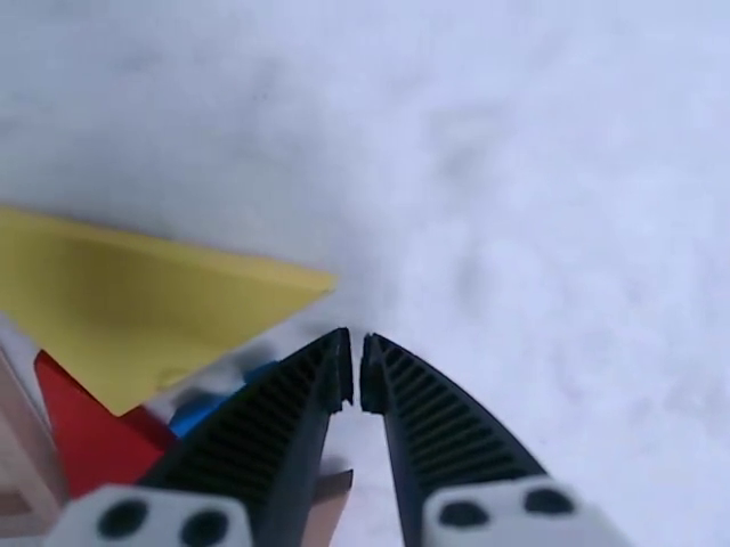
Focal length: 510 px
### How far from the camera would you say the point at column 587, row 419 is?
Approx. 5.4 in

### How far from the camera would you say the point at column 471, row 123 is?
Approx. 4.3 in

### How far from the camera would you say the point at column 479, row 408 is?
Approx. 4.0 in

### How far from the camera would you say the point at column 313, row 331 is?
Approx. 5.1 in

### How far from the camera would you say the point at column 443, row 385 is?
Approx. 4.2 in

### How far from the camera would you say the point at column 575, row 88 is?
Approx. 4.1 in

